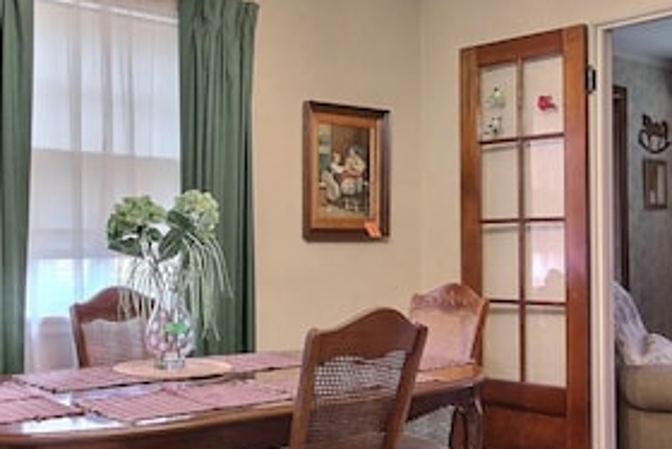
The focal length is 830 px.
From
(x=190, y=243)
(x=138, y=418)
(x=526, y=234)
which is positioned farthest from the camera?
(x=526, y=234)

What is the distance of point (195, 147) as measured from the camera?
3378 millimetres

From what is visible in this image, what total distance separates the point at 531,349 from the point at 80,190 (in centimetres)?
210

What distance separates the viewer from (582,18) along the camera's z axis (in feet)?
12.0

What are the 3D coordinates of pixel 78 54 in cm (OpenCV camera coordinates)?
(-98, -65, 313)

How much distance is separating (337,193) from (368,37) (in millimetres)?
819

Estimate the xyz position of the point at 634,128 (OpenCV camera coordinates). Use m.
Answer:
(2.12, -0.68, 5.98)

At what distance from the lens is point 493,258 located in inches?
159

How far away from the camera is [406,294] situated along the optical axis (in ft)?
14.1

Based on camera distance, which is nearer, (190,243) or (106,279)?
(190,243)

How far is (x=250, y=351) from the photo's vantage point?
347cm

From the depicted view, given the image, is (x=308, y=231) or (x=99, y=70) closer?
(x=99, y=70)

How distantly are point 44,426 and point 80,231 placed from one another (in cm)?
131

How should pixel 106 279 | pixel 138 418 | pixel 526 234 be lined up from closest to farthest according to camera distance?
pixel 138 418, pixel 106 279, pixel 526 234

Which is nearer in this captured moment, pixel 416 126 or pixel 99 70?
pixel 99 70

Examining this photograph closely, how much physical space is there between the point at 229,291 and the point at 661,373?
6.92 feet

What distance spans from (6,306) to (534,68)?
250 cm

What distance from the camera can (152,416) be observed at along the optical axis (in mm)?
2051

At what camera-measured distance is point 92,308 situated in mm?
2968

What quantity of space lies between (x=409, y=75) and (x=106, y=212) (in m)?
1.86

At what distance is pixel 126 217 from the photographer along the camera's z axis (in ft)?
8.15

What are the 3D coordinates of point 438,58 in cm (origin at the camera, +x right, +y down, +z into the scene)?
(53, -86, 432)

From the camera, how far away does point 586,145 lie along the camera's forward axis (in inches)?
141
